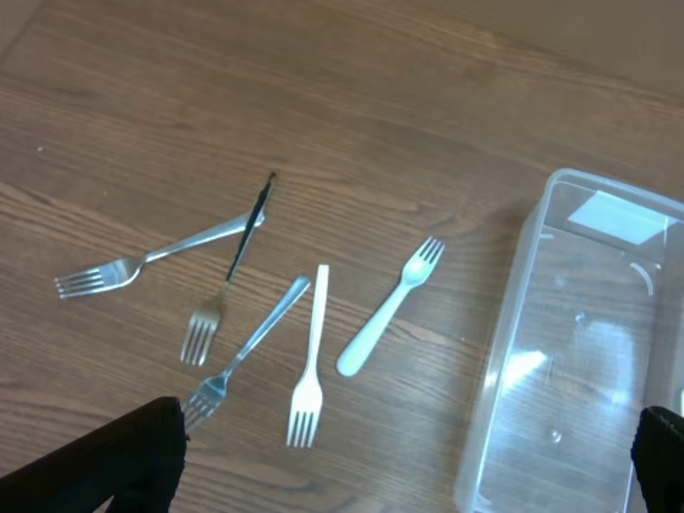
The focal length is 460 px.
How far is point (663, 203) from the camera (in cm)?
41.0
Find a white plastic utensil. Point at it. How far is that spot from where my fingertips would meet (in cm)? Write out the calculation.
Where the fingertips would meet: pixel (407, 421), depth ≈ 9.5 cm
White plastic utensil: pixel (421, 264), depth ≈ 46.9 cm
Forward = object depth - fingertip depth = 46.9 - 9.5 = 37.4 cm
Right of the fingertips ≈ 1.0 cm
Down from the fingertips ≈ -2.7 cm
Total distance = sqrt(forward^2 + right^2 + down^2) = sqrt(37.4^2 + 1.0^2 + (-2.7)^2) = 37.5 cm
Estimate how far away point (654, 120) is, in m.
0.559
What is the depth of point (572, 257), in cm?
49.4
